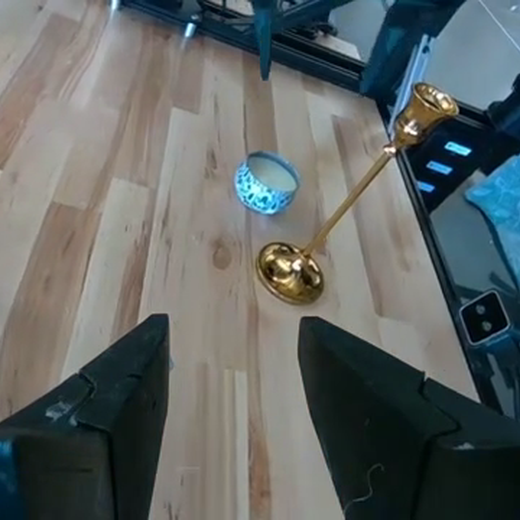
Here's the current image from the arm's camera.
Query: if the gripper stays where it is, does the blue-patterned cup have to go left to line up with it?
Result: Yes.
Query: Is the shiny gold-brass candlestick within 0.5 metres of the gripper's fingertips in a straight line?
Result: Yes.
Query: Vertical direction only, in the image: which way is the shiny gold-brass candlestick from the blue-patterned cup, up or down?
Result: down
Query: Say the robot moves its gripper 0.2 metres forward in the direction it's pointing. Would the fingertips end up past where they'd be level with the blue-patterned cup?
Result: No.
